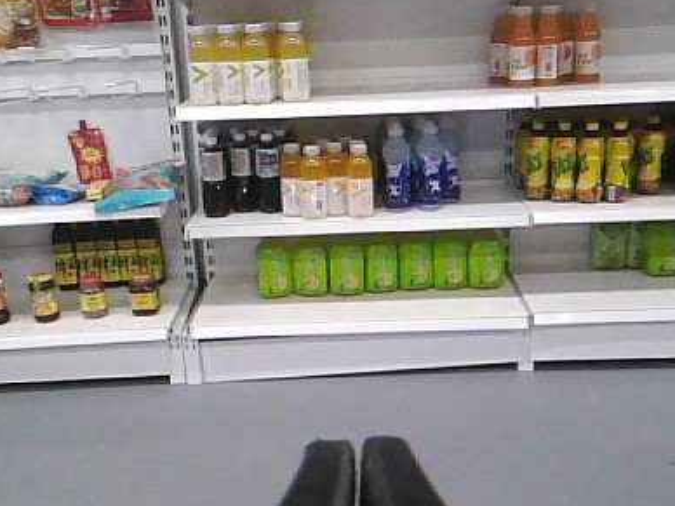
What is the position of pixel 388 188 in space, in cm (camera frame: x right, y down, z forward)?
(13.1, -16.6, 222.8)

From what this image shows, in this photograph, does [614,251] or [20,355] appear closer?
[20,355]

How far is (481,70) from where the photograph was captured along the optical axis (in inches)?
93.59

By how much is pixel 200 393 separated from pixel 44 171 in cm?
78.7

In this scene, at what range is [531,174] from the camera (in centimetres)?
226.5

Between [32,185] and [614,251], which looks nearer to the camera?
[32,185]

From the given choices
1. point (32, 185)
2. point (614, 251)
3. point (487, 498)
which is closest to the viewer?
point (487, 498)

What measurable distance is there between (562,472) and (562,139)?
860mm

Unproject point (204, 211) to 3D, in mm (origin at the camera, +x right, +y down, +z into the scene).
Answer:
(-356, -110, 2307)

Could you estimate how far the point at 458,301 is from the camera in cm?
229.2

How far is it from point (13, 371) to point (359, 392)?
90.0 centimetres

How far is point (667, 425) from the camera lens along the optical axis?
1954 millimetres

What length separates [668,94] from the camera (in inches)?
81.38

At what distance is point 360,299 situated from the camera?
233.8 centimetres

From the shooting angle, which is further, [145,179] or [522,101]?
[145,179]

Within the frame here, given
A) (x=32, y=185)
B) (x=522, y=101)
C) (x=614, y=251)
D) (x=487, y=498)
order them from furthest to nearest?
(x=614, y=251) → (x=32, y=185) → (x=522, y=101) → (x=487, y=498)

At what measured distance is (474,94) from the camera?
213.3cm

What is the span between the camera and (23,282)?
250.3 cm

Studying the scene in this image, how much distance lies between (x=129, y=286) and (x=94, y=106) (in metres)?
0.514

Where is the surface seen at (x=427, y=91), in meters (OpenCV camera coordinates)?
(0.231, -0.420, 2.253)

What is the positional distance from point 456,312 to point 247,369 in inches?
22.28

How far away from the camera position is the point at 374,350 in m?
2.225

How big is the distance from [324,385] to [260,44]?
0.868 m
